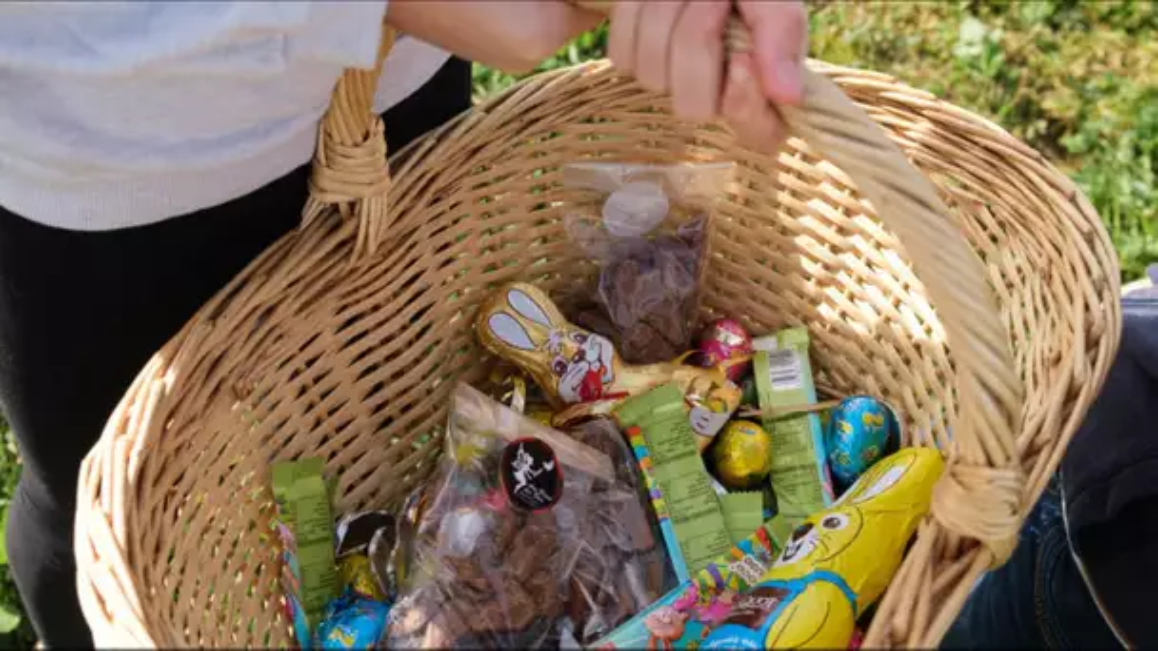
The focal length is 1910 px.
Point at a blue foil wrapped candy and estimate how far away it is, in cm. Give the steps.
Pixel: (859, 436)
Opposite edges: (837, 482), (878, 400)
Span in the image = sqrt((878 - 837)^2 + (482 - 400)^2) = 92 px
True span: about 4.6 cm
Depth = focal length * true span / span in the image = 1910 * 4.6 / 92 = 95.5 cm
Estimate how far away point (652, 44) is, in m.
0.771
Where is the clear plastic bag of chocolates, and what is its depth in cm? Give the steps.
Pixel: (642, 250)
Opposite edges: (638, 362), (646, 164)
Span in the image = sqrt((646 - 638)^2 + (362 - 164)^2) = 198 px
True span: about 10.6 cm
Depth = focal length * true span / span in the image = 1910 * 10.6 / 198 = 102.3 cm
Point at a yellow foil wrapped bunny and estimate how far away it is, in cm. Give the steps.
Pixel: (591, 362)
Opposite edges: (479, 318), (730, 415)
Span in the image = sqrt((730 - 479)^2 + (415 - 318)^2) = 269 px
True span: about 13.9 cm
Depth = focal length * true span / span in the image = 1910 * 13.9 / 269 = 98.7 cm
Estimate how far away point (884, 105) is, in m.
0.979
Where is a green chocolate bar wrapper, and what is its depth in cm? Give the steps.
Pixel: (791, 431)
Opposite edges: (781, 330), (787, 539)
Span in the image = sqrt((787 - 781)^2 + (539 - 330)^2) = 209 px
True span: about 10.8 cm
Depth = focal length * true span / span in the image = 1910 * 10.8 / 209 = 98.7 cm
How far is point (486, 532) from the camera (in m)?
0.890
